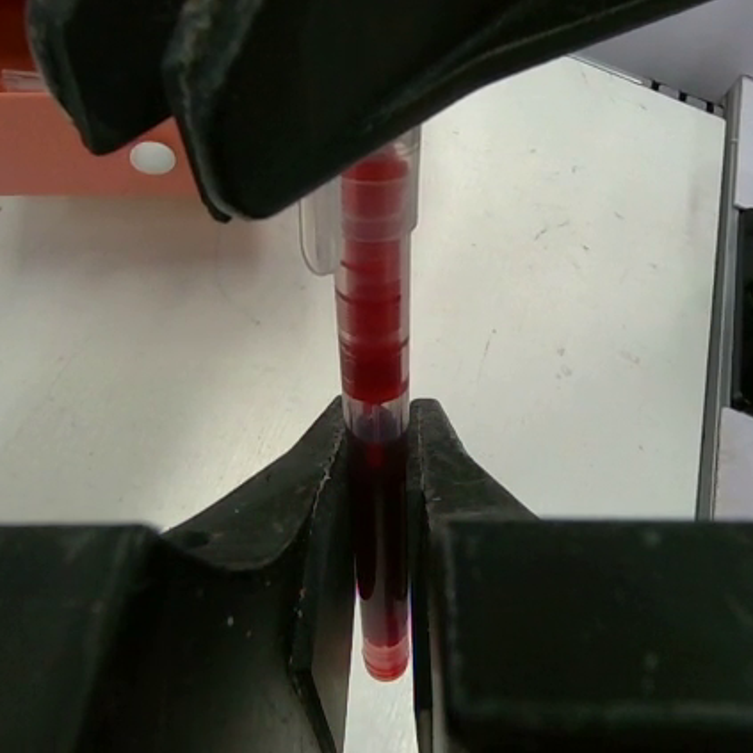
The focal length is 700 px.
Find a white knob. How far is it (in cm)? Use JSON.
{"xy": [153, 157], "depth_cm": 34.7}
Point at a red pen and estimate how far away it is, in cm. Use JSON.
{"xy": [376, 328], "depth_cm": 9.6}
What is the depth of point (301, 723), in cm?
7.8
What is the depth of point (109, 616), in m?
0.04
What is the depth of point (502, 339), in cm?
47.2
